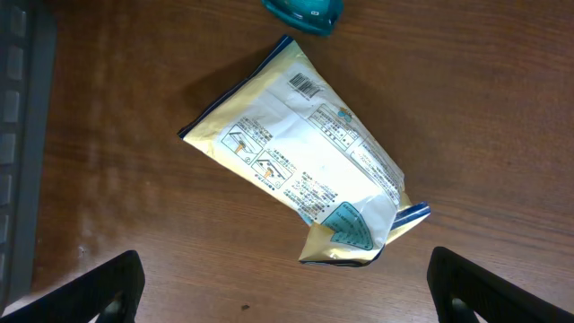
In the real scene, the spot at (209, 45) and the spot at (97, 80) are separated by 12.0 cm, point to point.
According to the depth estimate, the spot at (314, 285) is 30.0 cm from the camera.
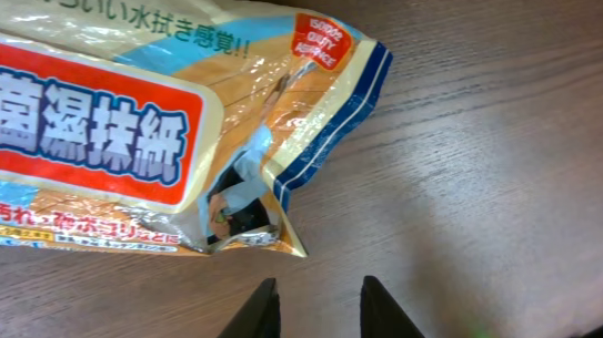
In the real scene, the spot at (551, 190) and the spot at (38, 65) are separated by 31.8 cm, point to point.
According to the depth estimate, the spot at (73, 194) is 12.8 cm from the camera.
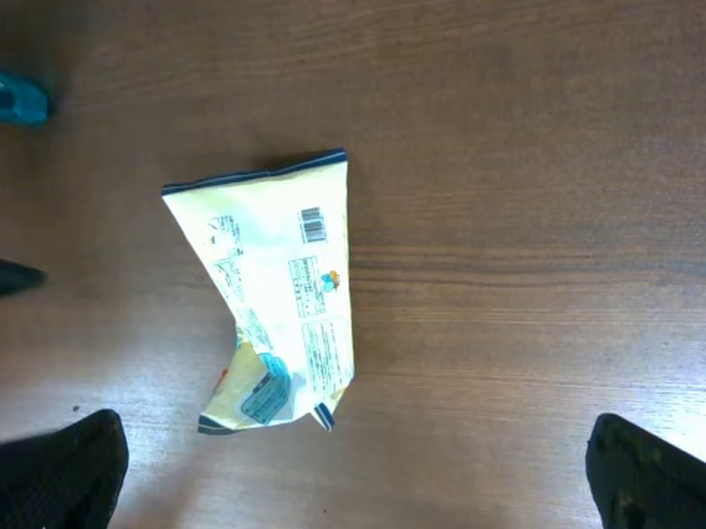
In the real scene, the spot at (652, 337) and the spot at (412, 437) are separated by 19.1 cm, point to point.
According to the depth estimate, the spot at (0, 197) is 47.1 cm from the camera.
